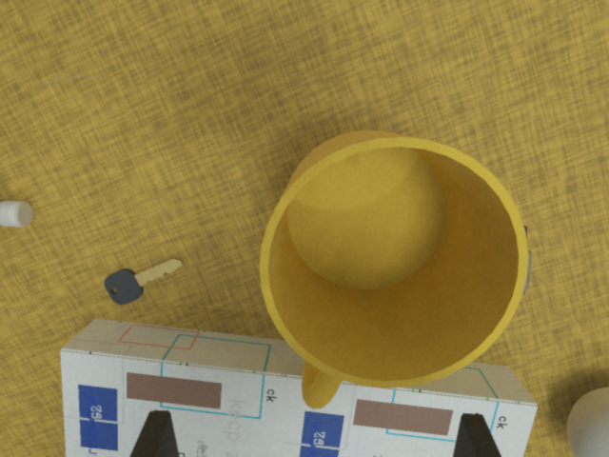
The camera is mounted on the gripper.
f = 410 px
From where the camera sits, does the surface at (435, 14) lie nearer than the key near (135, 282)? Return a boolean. True
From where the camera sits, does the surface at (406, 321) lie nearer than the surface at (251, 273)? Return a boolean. True
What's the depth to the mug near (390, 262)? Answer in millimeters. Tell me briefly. I'd estimate 228 millimetres.
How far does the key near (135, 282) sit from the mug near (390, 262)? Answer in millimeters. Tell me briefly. Somewhere around 146 millimetres.
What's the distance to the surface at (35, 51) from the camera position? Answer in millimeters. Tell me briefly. Maybe 212 millimetres.
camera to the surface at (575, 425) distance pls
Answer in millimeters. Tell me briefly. Around 227 millimetres.
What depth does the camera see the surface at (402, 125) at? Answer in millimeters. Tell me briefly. The depth is 214 millimetres.
